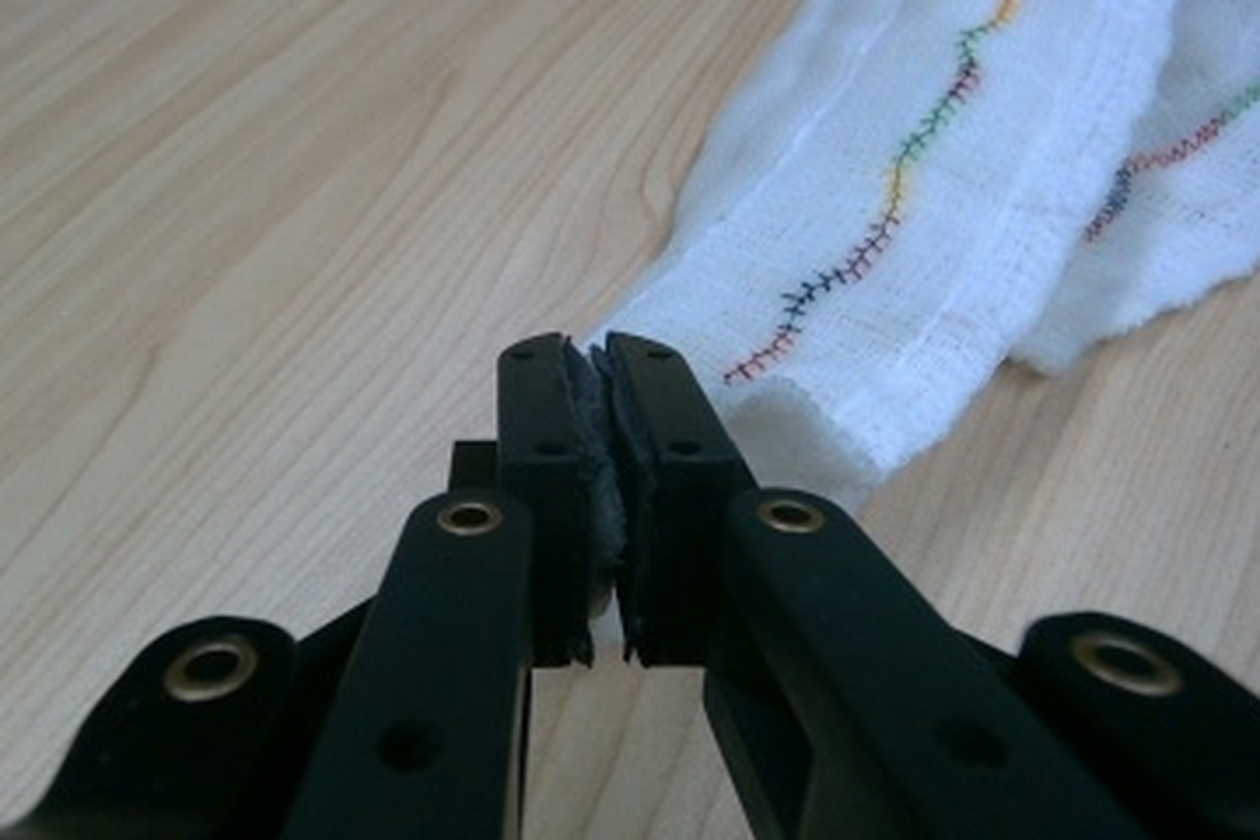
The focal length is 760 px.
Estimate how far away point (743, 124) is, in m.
0.189
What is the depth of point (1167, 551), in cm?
13.5
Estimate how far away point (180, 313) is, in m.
0.185
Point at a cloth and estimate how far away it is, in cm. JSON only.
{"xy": [925, 131], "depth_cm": 15.0}
